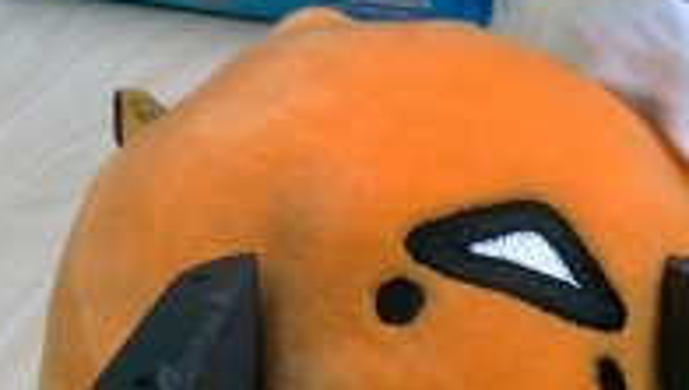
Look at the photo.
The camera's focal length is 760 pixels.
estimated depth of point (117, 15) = 29.9 cm
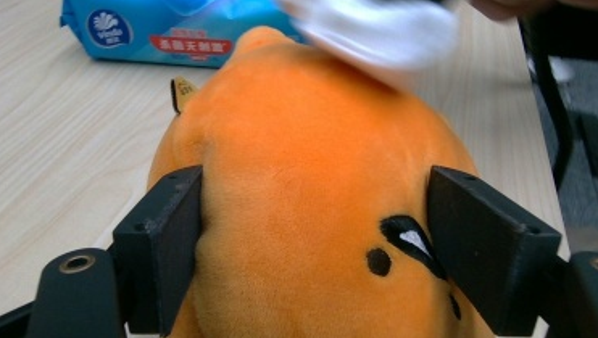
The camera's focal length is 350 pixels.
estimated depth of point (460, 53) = 29.6 cm
